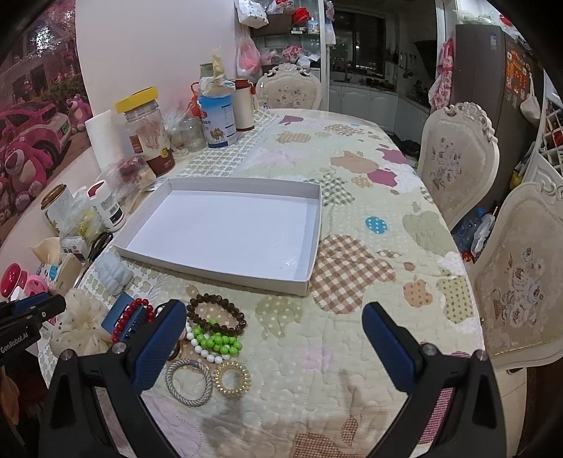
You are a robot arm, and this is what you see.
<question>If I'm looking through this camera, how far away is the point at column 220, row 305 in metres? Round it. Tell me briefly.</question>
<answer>Maybe 0.26 meters.</answer>
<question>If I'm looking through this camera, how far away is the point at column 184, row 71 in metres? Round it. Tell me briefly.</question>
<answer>Maybe 0.66 meters.</answer>
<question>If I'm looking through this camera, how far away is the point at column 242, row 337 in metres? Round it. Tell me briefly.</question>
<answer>Maybe 0.23 meters.</answer>
